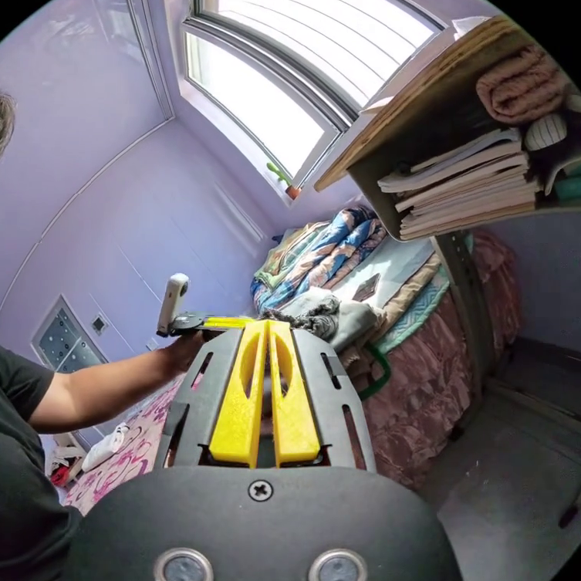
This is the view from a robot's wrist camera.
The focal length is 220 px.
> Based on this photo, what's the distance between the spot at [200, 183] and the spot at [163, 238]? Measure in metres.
0.685 m
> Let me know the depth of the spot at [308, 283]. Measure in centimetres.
88.8 cm
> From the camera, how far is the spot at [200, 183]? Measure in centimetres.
199.3 cm
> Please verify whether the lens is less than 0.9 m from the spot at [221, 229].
Nope
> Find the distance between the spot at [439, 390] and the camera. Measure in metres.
0.454 m
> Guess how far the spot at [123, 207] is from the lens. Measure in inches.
68.5 in
